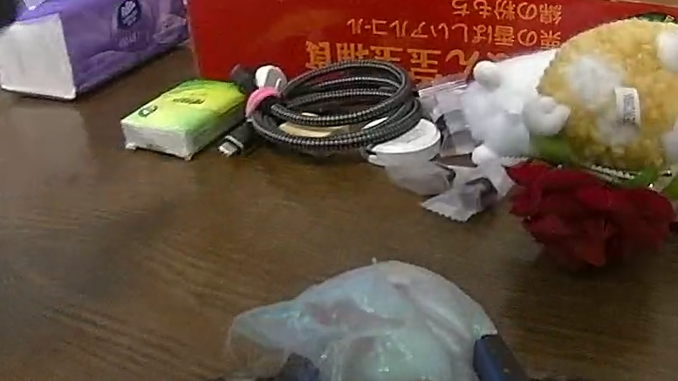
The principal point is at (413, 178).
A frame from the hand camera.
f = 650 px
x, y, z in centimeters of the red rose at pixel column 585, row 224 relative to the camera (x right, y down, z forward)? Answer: (6.1, 0.8, 21.4)
